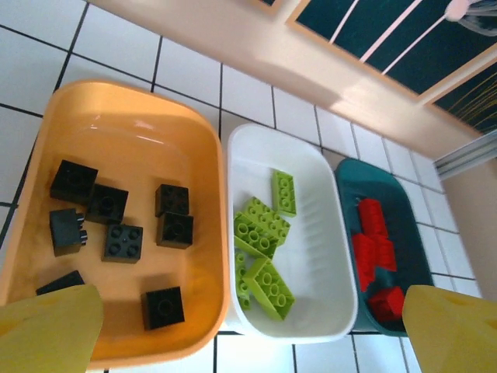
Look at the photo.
- width check, the green brick seen at 262,279 vs 8 cm: is it wider
True or false?
- false
- How much length does the green brick seen at 262,279 have?
- around 6.8 cm
- Range to the green brick seen at 262,279?
- around 32.6 cm
- Work out how far the orange tray seen at 144,140 is from the camera's viewpoint.
- around 35.5 cm
